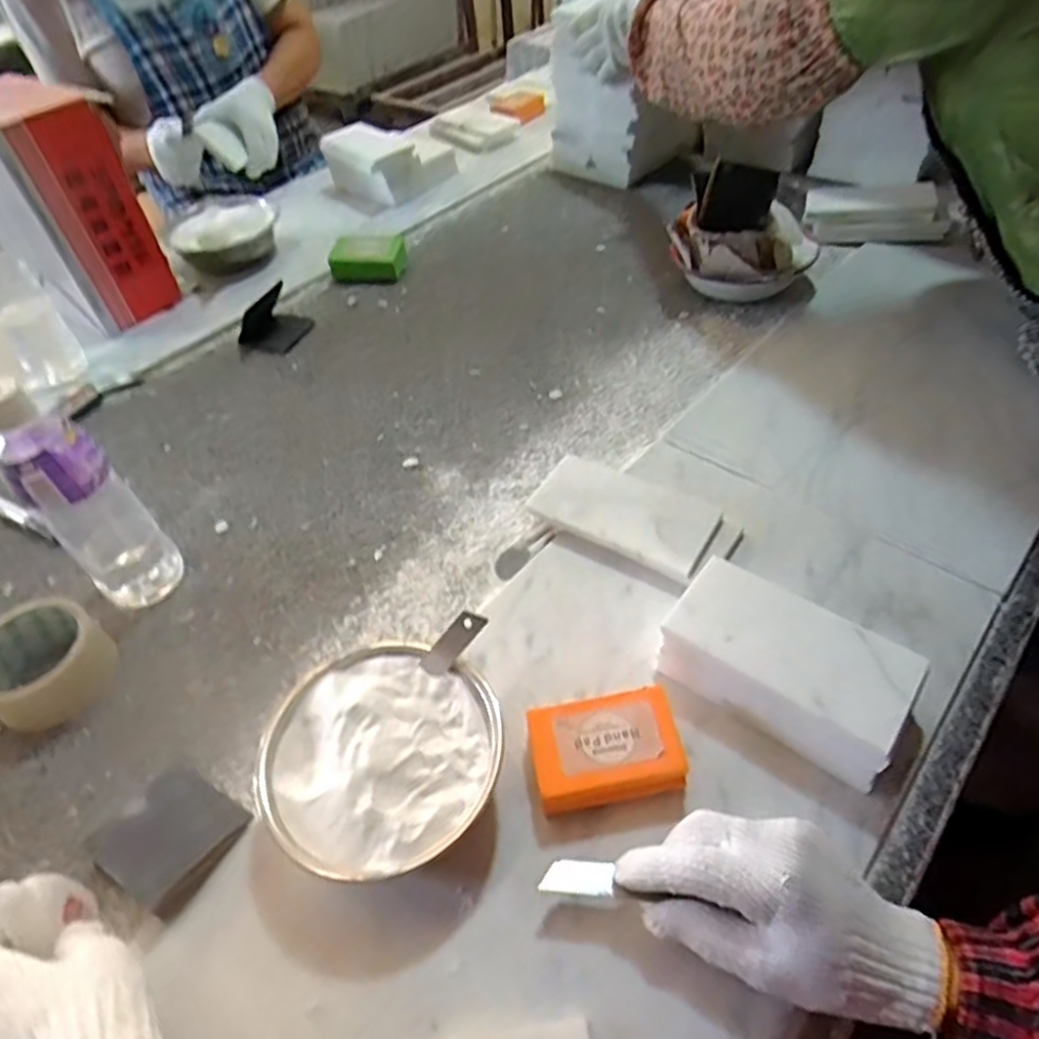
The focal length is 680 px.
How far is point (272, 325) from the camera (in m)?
0.830
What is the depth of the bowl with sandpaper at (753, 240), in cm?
82.1
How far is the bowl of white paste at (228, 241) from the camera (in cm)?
99.3
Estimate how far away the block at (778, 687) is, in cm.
45.6
